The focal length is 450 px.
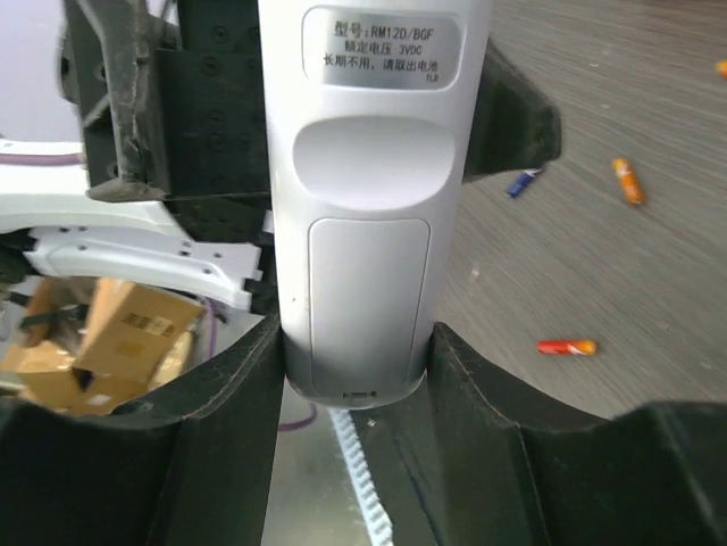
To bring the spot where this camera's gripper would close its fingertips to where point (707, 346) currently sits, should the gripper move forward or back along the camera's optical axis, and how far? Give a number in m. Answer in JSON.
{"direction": "forward", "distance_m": 0.123}

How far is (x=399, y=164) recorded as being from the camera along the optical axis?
0.312 ft

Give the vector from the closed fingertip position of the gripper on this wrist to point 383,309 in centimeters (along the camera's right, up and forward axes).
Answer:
(0.7, 0.8, -3.6)

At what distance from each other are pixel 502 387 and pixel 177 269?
0.381m

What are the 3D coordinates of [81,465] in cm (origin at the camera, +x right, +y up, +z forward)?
(-2.8, -1.9, 4.3)

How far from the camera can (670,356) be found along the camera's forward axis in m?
0.285

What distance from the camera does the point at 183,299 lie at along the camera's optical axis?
0.836 meters

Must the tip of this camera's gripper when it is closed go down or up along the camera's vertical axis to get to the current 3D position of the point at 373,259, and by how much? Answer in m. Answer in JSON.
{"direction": "up", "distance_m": 0.021}

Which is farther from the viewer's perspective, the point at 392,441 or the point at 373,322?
the point at 392,441

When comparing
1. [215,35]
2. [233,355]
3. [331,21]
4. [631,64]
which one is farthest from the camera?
[631,64]

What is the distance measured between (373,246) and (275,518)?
0.500 meters

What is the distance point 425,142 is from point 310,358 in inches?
2.56

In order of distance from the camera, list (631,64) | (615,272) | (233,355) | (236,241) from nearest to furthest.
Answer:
(233,355) → (236,241) → (615,272) → (631,64)

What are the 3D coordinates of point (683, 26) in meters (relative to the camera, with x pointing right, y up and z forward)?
(0.261, 0.202, 0.362)

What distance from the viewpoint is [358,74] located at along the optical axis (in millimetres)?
84

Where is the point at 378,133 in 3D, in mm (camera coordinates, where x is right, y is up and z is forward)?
(3, 28, 91)

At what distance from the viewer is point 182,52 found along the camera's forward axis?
5.75 inches

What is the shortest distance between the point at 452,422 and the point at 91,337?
3.127 ft

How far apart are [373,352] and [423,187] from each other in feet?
0.156

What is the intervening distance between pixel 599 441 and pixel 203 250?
41.2cm

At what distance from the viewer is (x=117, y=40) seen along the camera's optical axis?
0.316ft

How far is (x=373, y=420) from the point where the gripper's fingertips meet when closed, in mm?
322

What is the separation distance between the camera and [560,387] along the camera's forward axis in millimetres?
328

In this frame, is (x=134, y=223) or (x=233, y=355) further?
(x=134, y=223)

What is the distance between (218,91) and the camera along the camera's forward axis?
0.497 ft

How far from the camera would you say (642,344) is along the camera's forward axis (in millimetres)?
299

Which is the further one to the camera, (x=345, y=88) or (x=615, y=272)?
(x=615, y=272)
